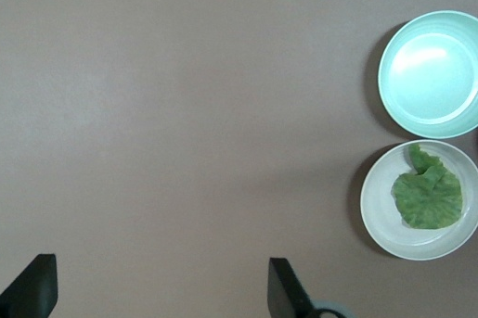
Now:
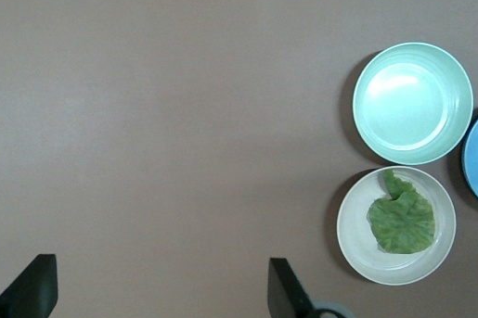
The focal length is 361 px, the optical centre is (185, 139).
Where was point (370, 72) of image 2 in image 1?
[397, 44]
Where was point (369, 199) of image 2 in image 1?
[394, 174]
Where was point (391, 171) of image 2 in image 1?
[417, 146]
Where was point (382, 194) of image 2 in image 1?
[408, 168]
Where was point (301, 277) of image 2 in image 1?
[323, 252]
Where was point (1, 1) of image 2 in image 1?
out of view
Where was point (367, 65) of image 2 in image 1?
[393, 36]
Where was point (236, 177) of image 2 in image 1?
[258, 152]
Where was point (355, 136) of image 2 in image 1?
[380, 110]
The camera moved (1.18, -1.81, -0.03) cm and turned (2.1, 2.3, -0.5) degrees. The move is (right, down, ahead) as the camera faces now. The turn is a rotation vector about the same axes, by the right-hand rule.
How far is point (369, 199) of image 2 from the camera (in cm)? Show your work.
Match in image 1: (394, 174)
Lens distortion: small
Corrected for the turn = (394, 174) rotated by (-2.1, -2.3, 0.5) degrees = (376, 188)
Disparity in y = 188 - 199 = -11 px
Pixels from centre = 188 - 139 = 49 px
Depth = (focal length · move down - pixels from centre · move ahead) / disparity = (361 · (-1.81) - 49 · (-0.03)) / (-11) = (-653.41 - (-1.47)) / (-11) = -651.94 / (-11) = 59.3 cm
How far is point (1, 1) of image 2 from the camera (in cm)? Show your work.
Match in image 1: out of view, so can't triangulate
Estimated depth ≈ 57.8 cm
